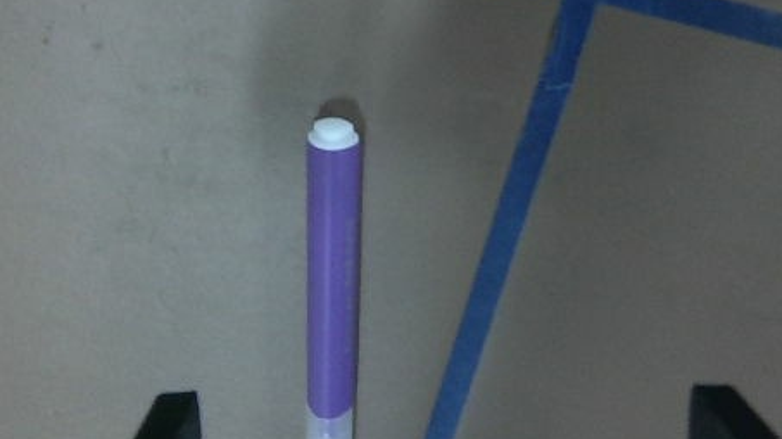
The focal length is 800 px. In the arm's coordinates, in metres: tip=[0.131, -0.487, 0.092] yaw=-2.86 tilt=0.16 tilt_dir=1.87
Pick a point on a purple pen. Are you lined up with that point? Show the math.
Purple pen: at (332, 140)
Where the gripper would land: (417, 219)
Error right in the picture ≈ -0.026 m
Error up in the picture ≈ 0.029 m
Picture right, in the arm's axes = (cos(yaw), sin(yaw)) = (cos(-2.86), sin(-2.86)) = (-0.961, -0.278)
Picture up, in the arm's axes = (-sin(yaw), cos(yaw)) = (0.278, -0.961)
Move = error right × picture right + error up × picture up = -0.026 × (-0.961, -0.278) + 0.029 × (0.278, -0.961) = (0.033, -0.021) m
Target = tip + move = (0.131, -0.487) + (0.033, -0.021) = (0.164, -0.508) m
Distance to move = √(0.033² + (-0.021)²) = 0.039 m
Lined up (within 0.02 m)? 0.039 ≥ 0.02, so no
